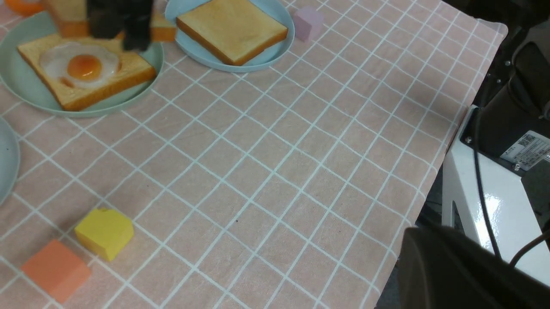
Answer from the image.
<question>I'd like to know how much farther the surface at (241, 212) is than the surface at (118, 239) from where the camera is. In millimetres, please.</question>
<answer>79 millimeters</answer>
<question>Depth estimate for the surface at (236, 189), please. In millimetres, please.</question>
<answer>481 millimeters</answer>
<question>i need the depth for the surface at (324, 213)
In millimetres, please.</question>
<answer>492 millimeters</answer>
